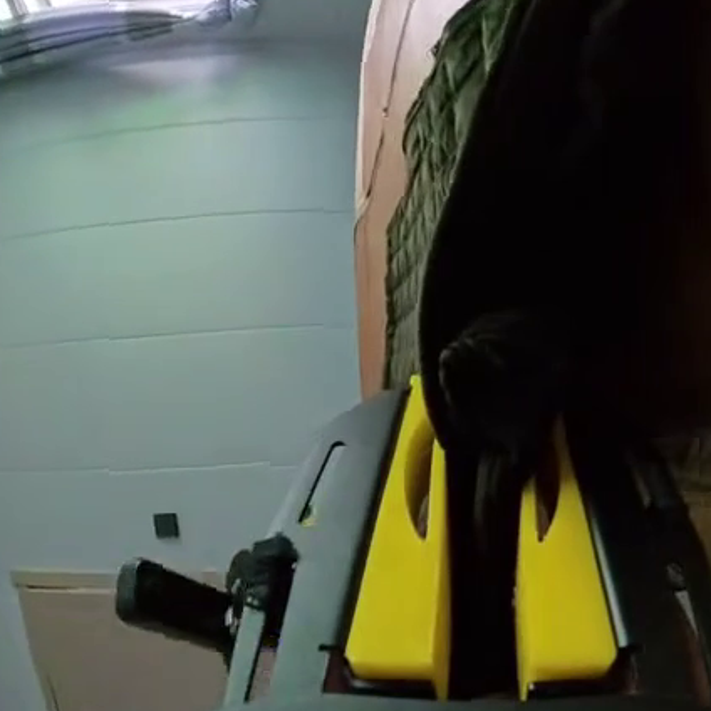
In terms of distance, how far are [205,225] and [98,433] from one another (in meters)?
0.99

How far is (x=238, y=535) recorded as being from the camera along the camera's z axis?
5.972ft

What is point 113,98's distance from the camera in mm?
2214

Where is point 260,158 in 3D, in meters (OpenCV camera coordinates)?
(-0.481, -0.924, 2.163)

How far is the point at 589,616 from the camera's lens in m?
0.06

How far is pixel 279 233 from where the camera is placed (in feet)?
6.85

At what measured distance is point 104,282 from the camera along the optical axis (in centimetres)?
201.3

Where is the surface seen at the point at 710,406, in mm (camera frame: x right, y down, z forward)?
(111, 15, 118)

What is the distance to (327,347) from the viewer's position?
6.535ft

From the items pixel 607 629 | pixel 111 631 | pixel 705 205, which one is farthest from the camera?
pixel 111 631

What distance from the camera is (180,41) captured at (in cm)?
227.0

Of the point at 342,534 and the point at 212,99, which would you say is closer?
the point at 342,534

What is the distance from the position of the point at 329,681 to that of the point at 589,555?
4.5cm

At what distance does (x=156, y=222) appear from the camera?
208.2 centimetres

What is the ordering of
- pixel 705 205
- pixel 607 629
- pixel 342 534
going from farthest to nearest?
1. pixel 705 205
2. pixel 342 534
3. pixel 607 629

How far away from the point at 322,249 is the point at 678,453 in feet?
6.65

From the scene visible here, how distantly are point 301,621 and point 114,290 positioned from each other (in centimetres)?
224.5

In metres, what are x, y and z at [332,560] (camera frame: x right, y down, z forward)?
(-0.005, 0.033, 0.073)

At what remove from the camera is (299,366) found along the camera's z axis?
197.2cm

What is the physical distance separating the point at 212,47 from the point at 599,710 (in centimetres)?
296.8

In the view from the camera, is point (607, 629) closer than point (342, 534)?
Yes

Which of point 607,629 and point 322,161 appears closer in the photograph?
point 607,629

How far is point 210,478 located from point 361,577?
1942mm
